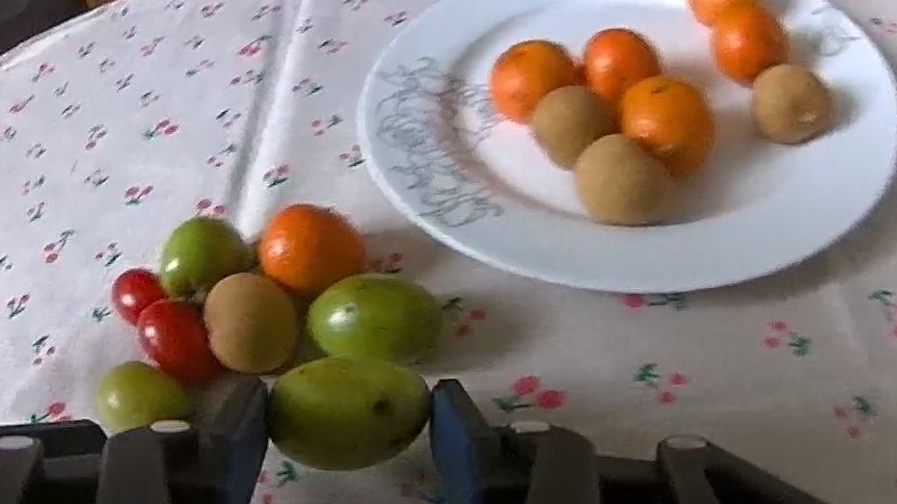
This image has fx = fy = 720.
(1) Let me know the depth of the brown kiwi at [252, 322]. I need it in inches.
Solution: About 8.1 inches.
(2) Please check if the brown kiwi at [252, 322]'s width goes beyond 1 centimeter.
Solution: yep
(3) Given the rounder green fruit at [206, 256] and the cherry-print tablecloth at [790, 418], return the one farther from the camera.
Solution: I think the rounder green fruit.
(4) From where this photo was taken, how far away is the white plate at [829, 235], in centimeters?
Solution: Roughly 17.2 centimeters from the viewpoint.
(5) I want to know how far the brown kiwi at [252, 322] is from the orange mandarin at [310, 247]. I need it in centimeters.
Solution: 2.9 centimeters
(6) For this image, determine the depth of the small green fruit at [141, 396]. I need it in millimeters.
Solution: The camera is 198 millimeters from the small green fruit at [141, 396].
